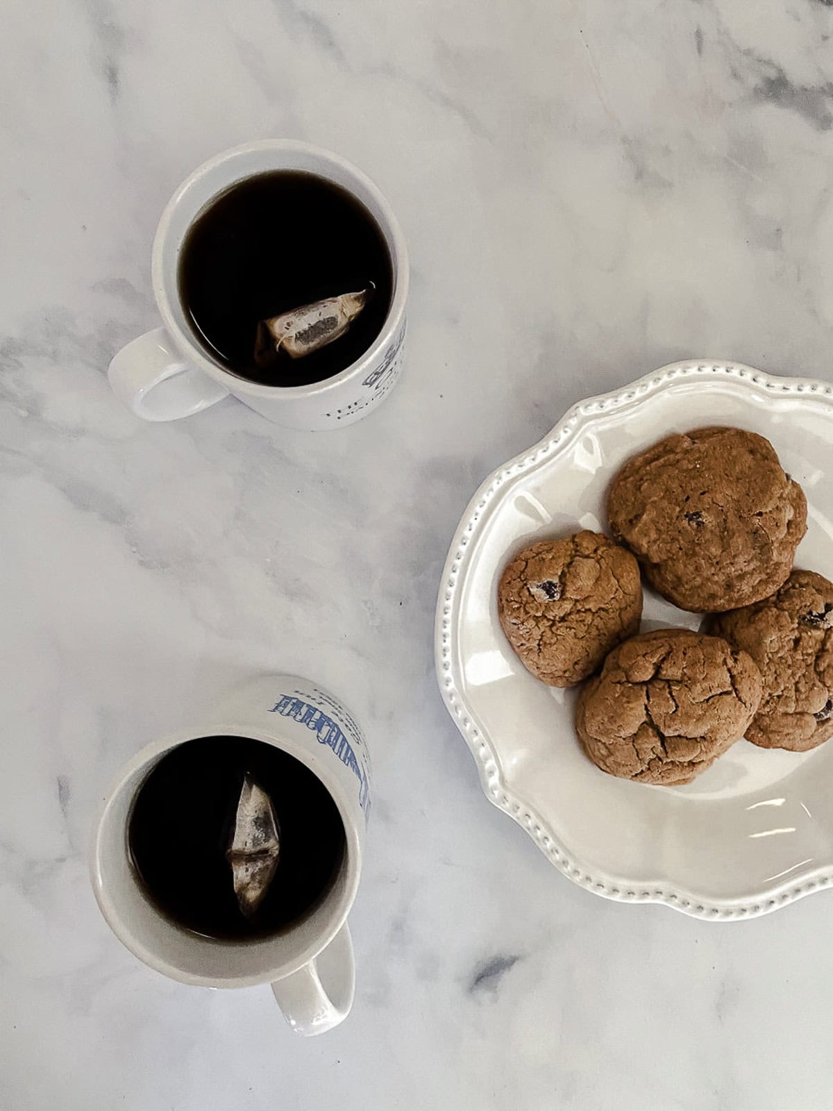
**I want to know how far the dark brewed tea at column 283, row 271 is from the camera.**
389 millimeters.

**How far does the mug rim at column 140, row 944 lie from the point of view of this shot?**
338 millimeters.

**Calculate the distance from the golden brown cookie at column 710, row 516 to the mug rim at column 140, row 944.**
237 millimeters.

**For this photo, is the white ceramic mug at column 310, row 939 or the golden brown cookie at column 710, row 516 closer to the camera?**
The white ceramic mug.

